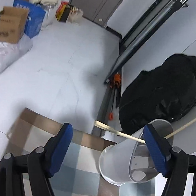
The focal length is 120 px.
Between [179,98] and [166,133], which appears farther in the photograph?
[179,98]

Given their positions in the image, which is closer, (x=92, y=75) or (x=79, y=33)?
(x=92, y=75)

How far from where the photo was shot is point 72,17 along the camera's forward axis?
145.7 centimetres

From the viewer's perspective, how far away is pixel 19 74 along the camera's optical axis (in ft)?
2.397

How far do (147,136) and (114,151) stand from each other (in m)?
0.162

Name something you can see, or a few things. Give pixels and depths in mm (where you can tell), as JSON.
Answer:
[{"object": "checked cloth", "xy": [78, 175], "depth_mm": 228}, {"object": "black backpack", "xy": [164, 95], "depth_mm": 383}, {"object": "clear plastic cup", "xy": [127, 159]}, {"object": "cardboard box", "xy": [7, 24]}]

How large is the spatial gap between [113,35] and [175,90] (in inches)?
81.52

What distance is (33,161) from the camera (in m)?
0.062

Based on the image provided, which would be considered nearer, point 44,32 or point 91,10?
point 44,32

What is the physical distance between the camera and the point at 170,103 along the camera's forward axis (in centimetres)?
36.0

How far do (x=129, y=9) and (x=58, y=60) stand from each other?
169.4 cm

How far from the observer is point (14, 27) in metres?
0.573

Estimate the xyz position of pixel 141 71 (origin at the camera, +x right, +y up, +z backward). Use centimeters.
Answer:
(23.3, 14.1, -60.3)

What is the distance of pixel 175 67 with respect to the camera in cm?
38.3

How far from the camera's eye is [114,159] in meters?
0.216

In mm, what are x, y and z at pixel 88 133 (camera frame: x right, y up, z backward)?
(-64, -234, -781)

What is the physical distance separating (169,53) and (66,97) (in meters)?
0.780

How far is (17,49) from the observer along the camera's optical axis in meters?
0.699
